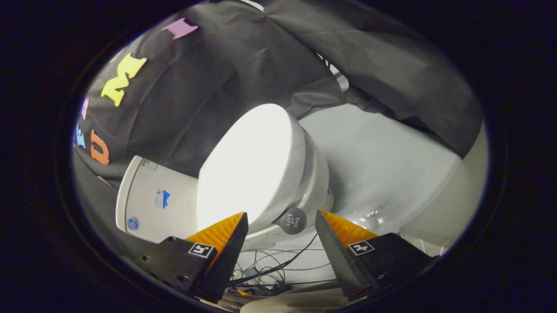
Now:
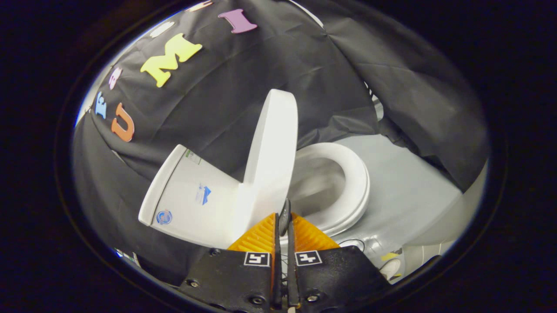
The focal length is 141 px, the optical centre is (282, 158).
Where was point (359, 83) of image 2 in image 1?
[311, 55]
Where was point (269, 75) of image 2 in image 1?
[216, 68]
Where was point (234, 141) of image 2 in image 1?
[197, 140]
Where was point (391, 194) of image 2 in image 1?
[372, 168]
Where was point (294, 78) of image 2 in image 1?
[243, 65]
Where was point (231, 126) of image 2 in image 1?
[190, 126]
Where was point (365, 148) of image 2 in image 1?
[332, 121]
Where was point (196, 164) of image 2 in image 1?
[153, 170]
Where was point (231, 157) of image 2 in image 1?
[200, 156]
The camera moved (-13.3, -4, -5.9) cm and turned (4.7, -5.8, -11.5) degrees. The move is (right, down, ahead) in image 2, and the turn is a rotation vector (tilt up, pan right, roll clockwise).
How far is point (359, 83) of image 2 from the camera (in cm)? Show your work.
In image 1: (311, 55)
Lens distortion: too large to triangulate
Depth by eye: about 69.0 cm
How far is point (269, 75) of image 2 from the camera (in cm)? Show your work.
In image 1: (216, 68)
Lens distortion: too large to triangulate
Depth by eye: about 72.9 cm
